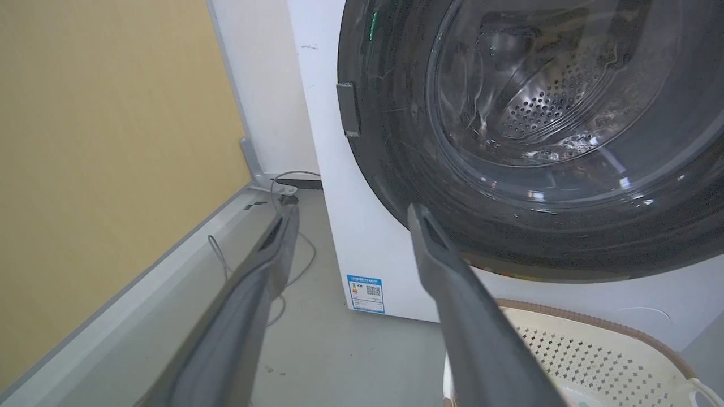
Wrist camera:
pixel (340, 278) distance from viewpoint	72cm
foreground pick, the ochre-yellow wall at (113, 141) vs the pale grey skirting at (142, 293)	The ochre-yellow wall
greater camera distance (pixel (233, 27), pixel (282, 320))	Pixel (233, 27)
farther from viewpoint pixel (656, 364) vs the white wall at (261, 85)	The white wall at (261, 85)
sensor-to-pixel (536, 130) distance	36cm
